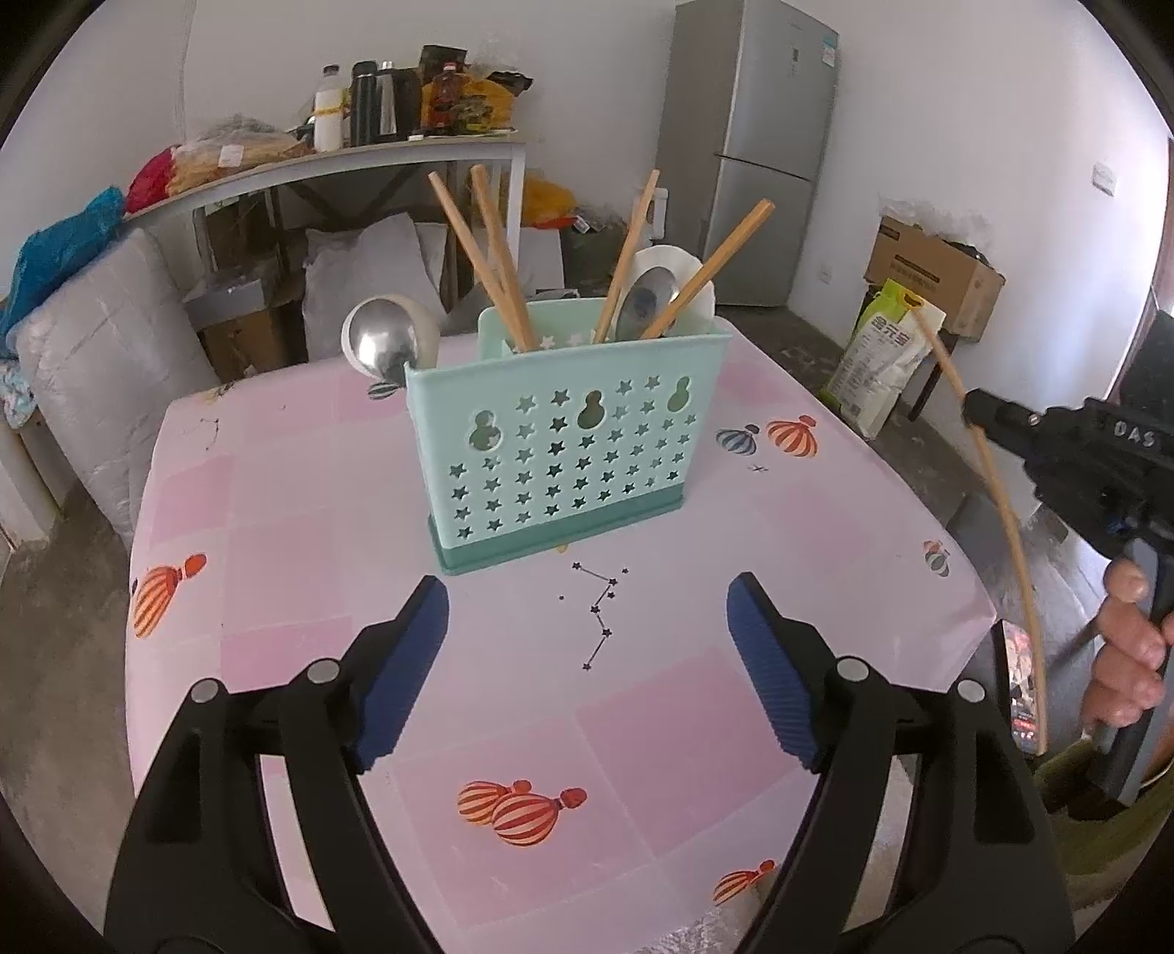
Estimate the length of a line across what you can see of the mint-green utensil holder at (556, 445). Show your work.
Physical size ≈ 15.5 cm
Edges: (556, 301), (598, 532)
Apparent size = √((598 - 556)² + (532 - 301)²) = 235 px
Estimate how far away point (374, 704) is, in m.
0.07
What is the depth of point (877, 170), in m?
1.39
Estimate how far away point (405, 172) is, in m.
1.45
